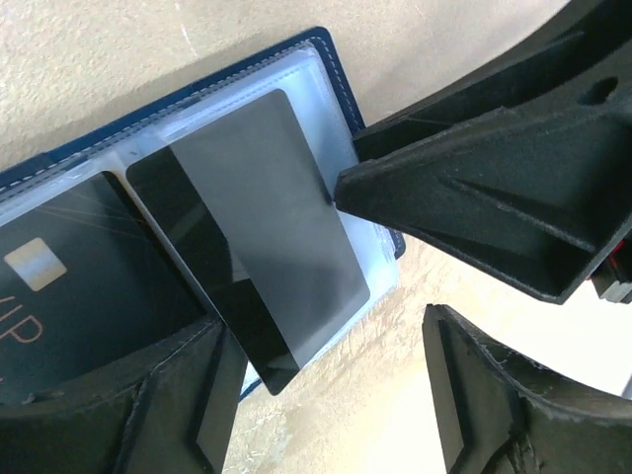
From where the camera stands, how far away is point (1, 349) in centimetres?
11.1

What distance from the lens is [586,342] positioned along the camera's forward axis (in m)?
0.378

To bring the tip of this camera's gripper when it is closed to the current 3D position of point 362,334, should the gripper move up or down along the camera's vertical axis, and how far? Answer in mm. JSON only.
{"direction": "down", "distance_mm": 21}

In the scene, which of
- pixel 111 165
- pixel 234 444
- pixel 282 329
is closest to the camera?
pixel 111 165

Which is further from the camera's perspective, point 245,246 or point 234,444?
point 234,444

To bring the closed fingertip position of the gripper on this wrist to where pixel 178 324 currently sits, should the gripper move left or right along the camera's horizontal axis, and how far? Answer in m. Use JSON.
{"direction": "left", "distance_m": 0.050}

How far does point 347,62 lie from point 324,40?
0.52 inches

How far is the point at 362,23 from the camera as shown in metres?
0.172

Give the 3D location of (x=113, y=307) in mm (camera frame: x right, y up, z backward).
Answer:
(-56, -20, -124)

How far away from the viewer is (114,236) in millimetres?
122

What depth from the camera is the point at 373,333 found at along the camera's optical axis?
203 mm

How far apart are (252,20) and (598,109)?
0.361ft

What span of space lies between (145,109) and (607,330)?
1.541ft

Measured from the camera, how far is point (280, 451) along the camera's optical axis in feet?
0.592

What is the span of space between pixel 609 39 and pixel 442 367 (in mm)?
108

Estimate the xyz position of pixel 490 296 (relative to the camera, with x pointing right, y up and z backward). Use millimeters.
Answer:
(111, -38, -261)

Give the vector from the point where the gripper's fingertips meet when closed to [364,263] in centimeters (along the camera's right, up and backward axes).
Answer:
(1.1, 1.5, -1.4)

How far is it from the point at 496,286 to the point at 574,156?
0.169m

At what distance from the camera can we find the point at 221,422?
0.390 ft

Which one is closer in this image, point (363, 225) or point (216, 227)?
point (216, 227)

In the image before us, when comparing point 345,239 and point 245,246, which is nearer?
point 245,246

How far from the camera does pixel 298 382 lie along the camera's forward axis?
0.591 ft

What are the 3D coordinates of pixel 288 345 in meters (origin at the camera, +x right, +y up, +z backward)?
(-0.009, -0.037, -0.146)

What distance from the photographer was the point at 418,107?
0.145 metres

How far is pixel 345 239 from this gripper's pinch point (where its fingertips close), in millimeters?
25

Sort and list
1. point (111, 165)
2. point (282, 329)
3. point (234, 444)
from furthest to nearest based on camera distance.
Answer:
1. point (234, 444)
2. point (282, 329)
3. point (111, 165)
